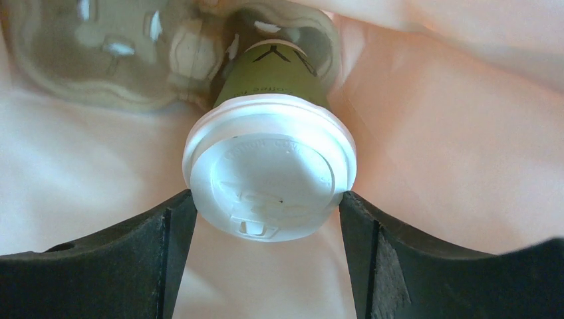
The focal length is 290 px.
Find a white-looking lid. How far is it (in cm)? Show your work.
Location: (269, 162)
Edge pixels: (183, 167), (356, 167)
Apparent span = 356 - 183 = 173 px
Physical span ≈ 8.1 cm
Distance = focal length × physical span / apparent span = 290 × 8.1 / 173 = 13.6 cm
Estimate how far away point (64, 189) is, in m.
0.238
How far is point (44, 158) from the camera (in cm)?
22.8
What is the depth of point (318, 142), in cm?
12.0
